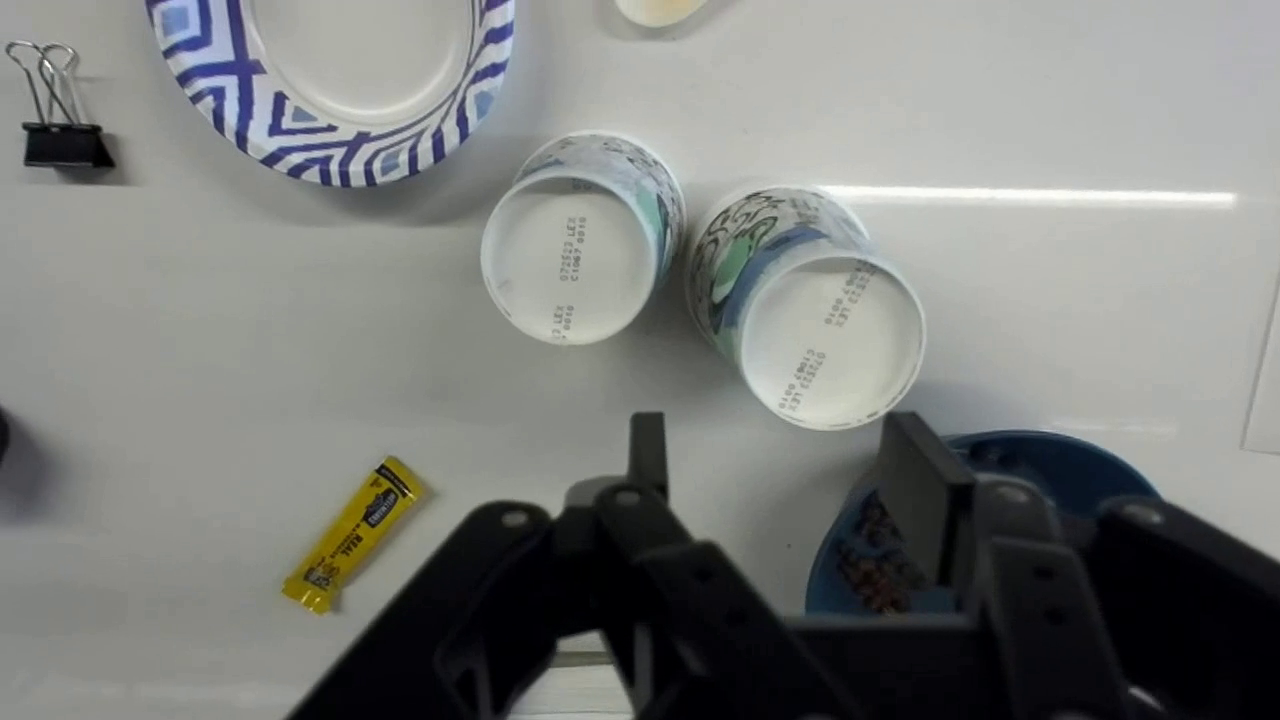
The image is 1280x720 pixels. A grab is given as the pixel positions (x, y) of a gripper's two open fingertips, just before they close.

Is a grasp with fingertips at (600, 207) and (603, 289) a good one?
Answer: No

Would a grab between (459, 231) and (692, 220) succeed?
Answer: Yes

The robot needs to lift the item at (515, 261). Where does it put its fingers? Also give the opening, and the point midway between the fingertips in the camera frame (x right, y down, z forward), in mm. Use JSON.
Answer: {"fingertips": [[493, 174], [668, 308]], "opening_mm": 84, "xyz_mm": [-24, -47, 281]}

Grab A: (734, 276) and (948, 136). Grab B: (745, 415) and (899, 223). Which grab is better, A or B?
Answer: B

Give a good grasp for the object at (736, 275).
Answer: [[715, 380], [899, 235]]

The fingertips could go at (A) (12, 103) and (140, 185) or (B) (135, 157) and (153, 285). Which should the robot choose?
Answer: A

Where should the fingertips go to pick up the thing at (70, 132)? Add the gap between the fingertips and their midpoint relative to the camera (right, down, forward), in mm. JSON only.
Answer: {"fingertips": [[66, 99], [86, 189]], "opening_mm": 41, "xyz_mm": [-271, -105, 350]}

